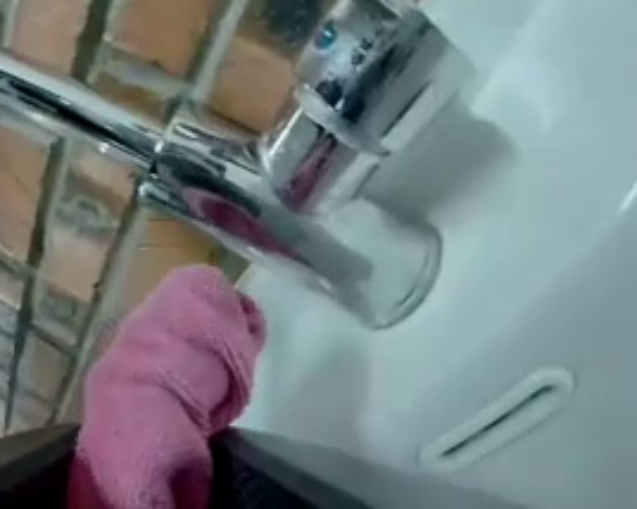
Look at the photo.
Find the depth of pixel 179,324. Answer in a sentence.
Along the camera's viewing axis, pixel 179,324 is 8.9 cm out.
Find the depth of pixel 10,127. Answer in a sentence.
Along the camera's viewing axis, pixel 10,127 is 16.2 cm out.
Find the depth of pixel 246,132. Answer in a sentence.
Along the camera's viewing axis, pixel 246,132 is 18.3 cm out.
